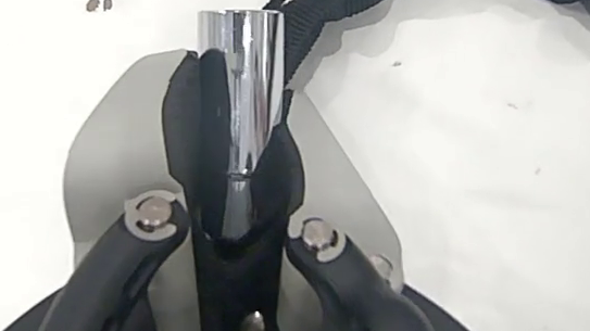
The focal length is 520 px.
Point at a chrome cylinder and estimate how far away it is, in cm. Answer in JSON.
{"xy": [241, 42], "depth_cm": 10.7}
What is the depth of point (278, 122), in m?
0.110
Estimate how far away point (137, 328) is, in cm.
7.7
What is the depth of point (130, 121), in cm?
9.8
